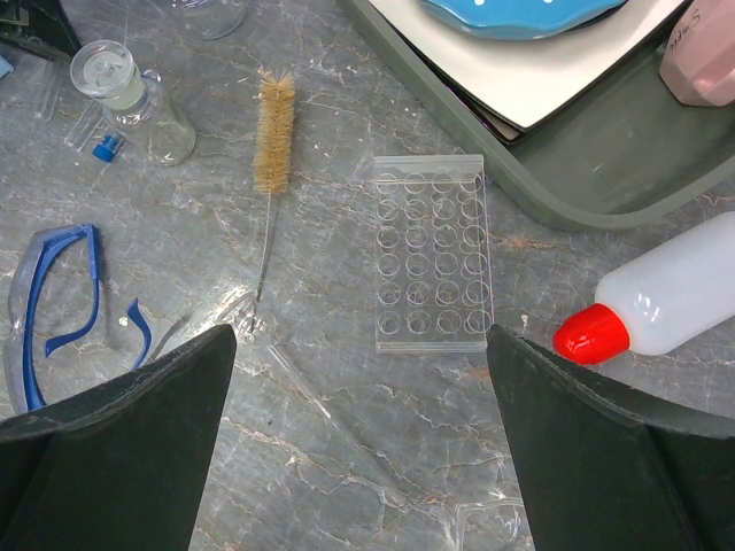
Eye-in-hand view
### If I'm looking through this camera, how far away is point column 218, row 506?
29.4 cm

### If I'm looking through this camera, how far away is point column 565, row 294?
31.8 cm

### If I'm looking through this camera, how far away is point column 311, row 429?
30.3 cm

### If I'm looking through this camera, how far away is point column 609, row 160?
33.7 cm

### If I'm looking through this camera, how far away is point column 546, row 445?
10.3 cm

### If I'm looking through this camera, how far away is point column 71, row 307?
32.7 cm

